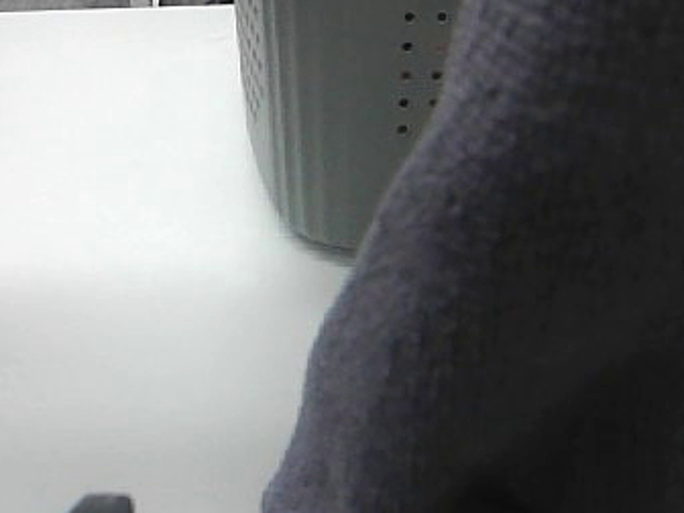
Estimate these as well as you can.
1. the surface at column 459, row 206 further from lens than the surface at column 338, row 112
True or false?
False.
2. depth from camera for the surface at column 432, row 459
11.3 cm.
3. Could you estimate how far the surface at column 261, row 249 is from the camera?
38.8 cm.
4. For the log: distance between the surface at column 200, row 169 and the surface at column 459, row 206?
34.2 cm.
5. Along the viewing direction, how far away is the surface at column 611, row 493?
12.4 cm.
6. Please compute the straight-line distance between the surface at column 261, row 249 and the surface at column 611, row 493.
27.4 cm.
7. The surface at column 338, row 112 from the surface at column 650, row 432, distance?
23.5 cm.
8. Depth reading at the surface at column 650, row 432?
12.0 cm.
